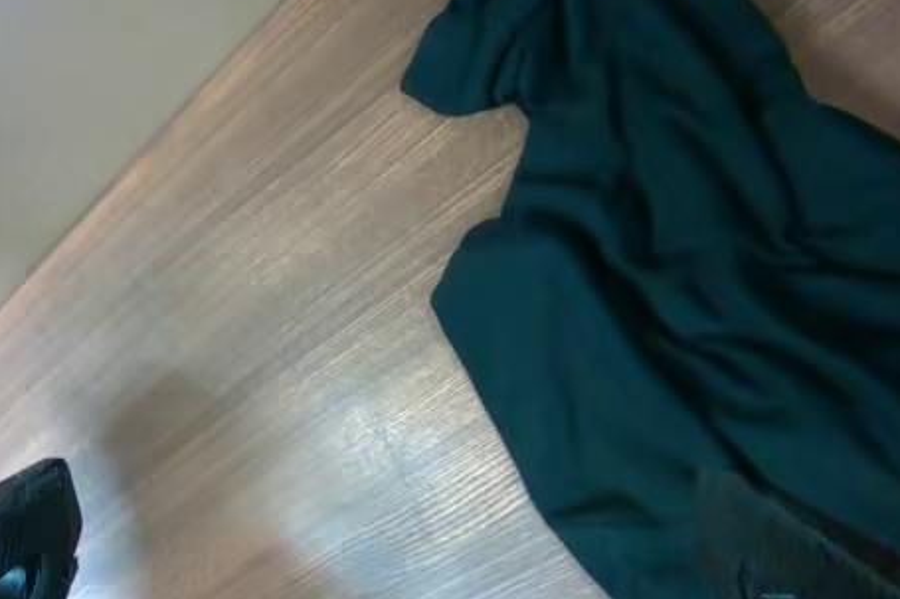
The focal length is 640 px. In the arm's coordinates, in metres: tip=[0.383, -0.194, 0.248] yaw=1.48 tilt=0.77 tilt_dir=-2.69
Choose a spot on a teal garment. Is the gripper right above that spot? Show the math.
Teal garment: pixel (736, 301)
Spot straight below the gripper: (622, 427)
Error right in the picture ≈ 0.051 m
Error up in the picture ≈ 0.055 m
Picture right, in the arm's axes = (cos(yaw), sin(yaw)) = (cos(1.48), sin(1.48)) = (0.091, 0.996)
Picture up, in the arm's axes = (-sin(yaw), cos(yaw)) = (-0.996, 0.091)
Move = error right × picture right + error up × picture up = 0.051 × (0.091, 0.996) + 0.055 × (-0.996, 0.091) = (-0.050, 0.056) m
Goal = tip + move = (0.383, -0.194) + (-0.050, 0.056) = (0.333, -0.138) m
Length of the move = √((-0.050)² + 0.056²) = 0.075 m
Lined up (within 0.02 m)? 0.075 ≥ 0.02, so no
